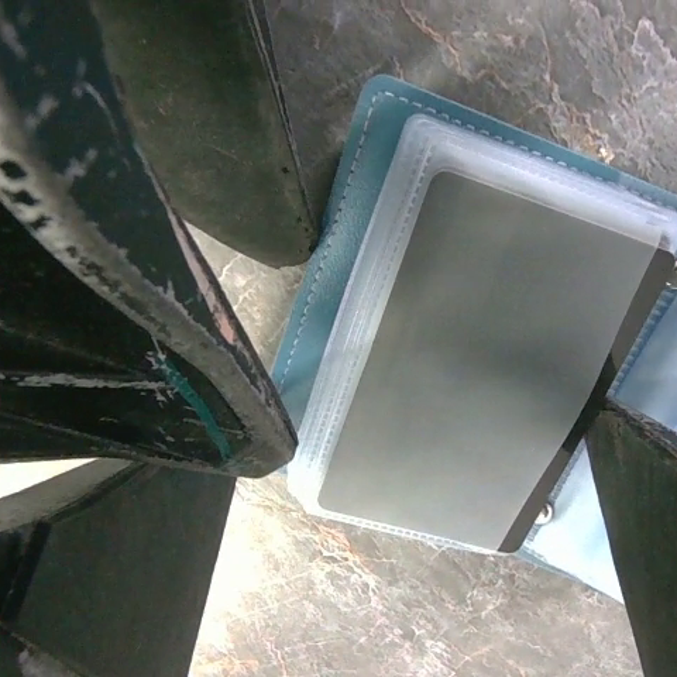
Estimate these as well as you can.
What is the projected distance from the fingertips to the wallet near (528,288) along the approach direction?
0.7 centimetres
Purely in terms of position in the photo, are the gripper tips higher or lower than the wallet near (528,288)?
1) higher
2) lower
2
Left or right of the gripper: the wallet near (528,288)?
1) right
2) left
1
